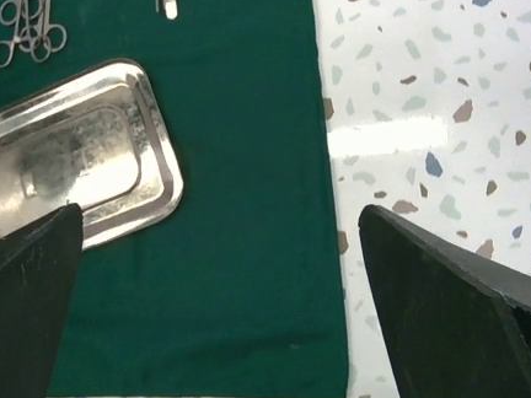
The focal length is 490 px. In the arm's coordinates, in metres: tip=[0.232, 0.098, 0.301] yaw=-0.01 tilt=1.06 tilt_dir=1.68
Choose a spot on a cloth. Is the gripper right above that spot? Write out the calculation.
Cloth: pixel (219, 300)
Going straight down, the gripper lands at: (288, 236)
Offset right in the picture: about -0.062 m
Offset up in the picture: about -0.056 m
Picture right, in the arm's axes = (cos(yaw), sin(yaw)) = (cos(-0.01), sin(-0.01)) = (1.000, -0.010)
Picture up, in the arm's axes = (-sin(yaw), cos(yaw)) = (0.010, 1.000)
Move = offset right * picture right + offset up * picture up = -0.062 * (1.000, -0.010) + (-0.056) * (0.010, 1.000) = (-0.063, -0.055) m
Goal = tip + move = (0.232, 0.098) + (-0.063, -0.055) = (0.169, 0.043) m
Distance to move = sqrt((-0.063)^2 + (-0.055)^2) = 0.084 m
Lined up (within 0.02 m)? 0.084 >= 0.02, so no
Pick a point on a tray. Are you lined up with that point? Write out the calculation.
Tray: pixel (85, 143)
Going straight down, the gripper lands at: (288, 236)
Offset right in the picture: about -0.195 m
Offset up in the picture: about 0.090 m
Picture right, in the arm's axes = (cos(yaw), sin(yaw)) = (cos(-0.01), sin(-0.01)) = (1.000, -0.010)
Picture up, in the arm's axes = (-sin(yaw), cos(yaw)) = (0.010, 1.000)
Move = offset right * picture right + offset up * picture up = -0.195 * (1.000, -0.010) + 0.090 * (0.010, 1.000) = (-0.194, 0.092) m
Goal = tip + move = (0.232, 0.098) + (-0.194, 0.092) = (0.038, 0.190) m
Distance to move = sqrt((-0.194)^2 + 0.092^2) = 0.215 m
Lined up (within 0.02 m)? 0.215 >= 0.02, so no
